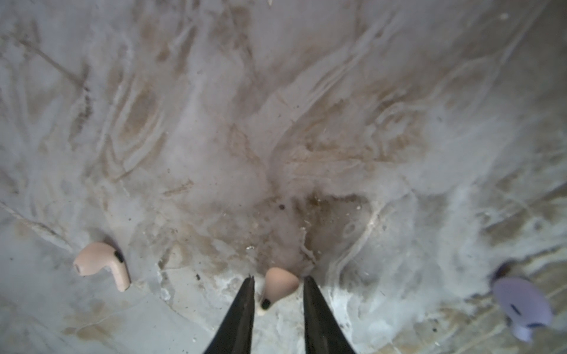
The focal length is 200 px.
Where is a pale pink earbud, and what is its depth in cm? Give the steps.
Location: (280, 283)
Edge pixels: (267, 271), (283, 297)
Size in the image = sqrt((283 - 267)^2 + (297 - 271)^2) = 31 px
Real size ≈ 1.5 cm
Distance = focal length * real size / size in the image = 200 * 1.5 / 31 = 9.7 cm
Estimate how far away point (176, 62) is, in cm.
8.3
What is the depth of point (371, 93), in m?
0.075
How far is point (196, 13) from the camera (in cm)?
7.7
